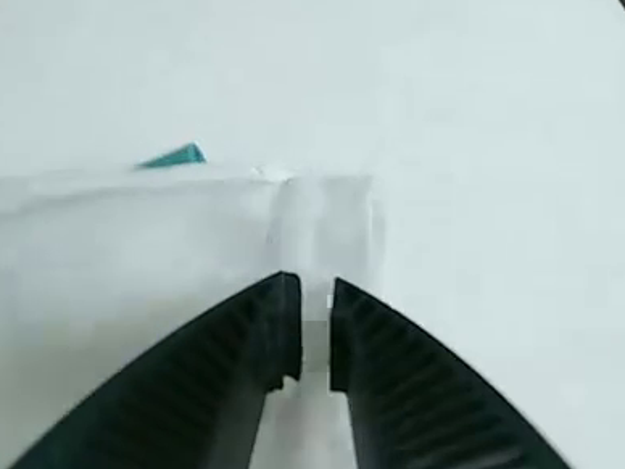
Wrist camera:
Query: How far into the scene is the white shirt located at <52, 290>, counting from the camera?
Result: Approx. 20.7 cm.
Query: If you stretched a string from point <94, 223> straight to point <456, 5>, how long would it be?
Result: Approx. 21.1 cm.
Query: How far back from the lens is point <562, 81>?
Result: Approx. 33.1 cm.
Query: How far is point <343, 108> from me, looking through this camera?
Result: Approx. 30.1 cm.
